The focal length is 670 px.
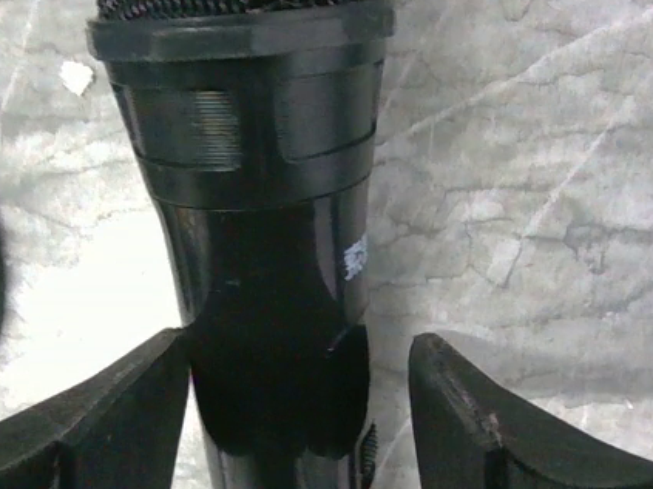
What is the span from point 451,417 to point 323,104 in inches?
2.06

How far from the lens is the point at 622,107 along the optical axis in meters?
0.14

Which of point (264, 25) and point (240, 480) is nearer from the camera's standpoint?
point (264, 25)

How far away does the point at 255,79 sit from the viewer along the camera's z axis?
0.332ft

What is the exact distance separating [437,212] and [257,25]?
0.07m

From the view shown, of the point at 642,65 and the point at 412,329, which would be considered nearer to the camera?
the point at 642,65

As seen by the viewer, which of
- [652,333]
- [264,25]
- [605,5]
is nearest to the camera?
[264,25]

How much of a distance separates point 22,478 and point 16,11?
10.5cm

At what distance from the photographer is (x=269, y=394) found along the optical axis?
12.9cm

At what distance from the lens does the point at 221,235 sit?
0.380 feet

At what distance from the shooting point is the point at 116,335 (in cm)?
16.3

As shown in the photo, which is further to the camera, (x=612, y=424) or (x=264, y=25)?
(x=612, y=424)

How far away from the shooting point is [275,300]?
12.1 cm

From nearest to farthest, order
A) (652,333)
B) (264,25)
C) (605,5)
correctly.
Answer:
1. (264,25)
2. (605,5)
3. (652,333)

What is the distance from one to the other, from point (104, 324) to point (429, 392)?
0.279 feet

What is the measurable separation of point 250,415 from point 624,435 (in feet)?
0.31

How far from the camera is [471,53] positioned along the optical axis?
0.14m

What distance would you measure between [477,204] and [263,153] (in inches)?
2.28

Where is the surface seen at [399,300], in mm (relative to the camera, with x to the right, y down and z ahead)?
(17, 13, 155)

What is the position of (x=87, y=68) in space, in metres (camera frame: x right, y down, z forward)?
(-0.050, -0.037, 0.141)

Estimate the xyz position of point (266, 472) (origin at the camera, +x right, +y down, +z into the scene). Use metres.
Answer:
(-0.012, 0.047, 0.136)

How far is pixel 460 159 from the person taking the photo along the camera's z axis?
5.62 inches

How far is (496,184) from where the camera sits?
0.14 meters
